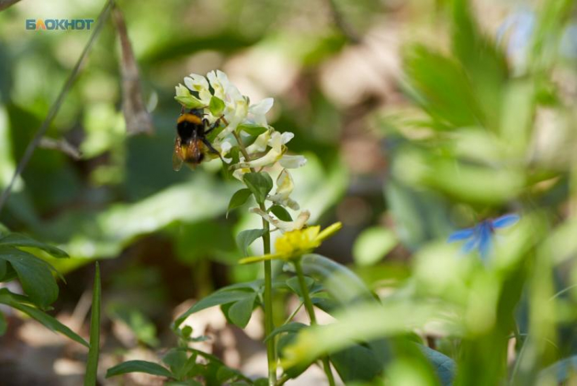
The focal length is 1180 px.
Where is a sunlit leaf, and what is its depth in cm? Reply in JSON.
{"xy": [214, 302], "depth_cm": 31.3}
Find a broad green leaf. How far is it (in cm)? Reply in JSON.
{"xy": [366, 327], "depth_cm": 25.9}
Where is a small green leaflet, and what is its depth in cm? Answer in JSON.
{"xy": [138, 369], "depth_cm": 31.1}
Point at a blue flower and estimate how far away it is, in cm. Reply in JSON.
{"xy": [482, 234], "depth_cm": 39.1}
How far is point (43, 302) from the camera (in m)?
0.31
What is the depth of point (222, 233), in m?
0.54
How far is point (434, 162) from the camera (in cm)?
53.8
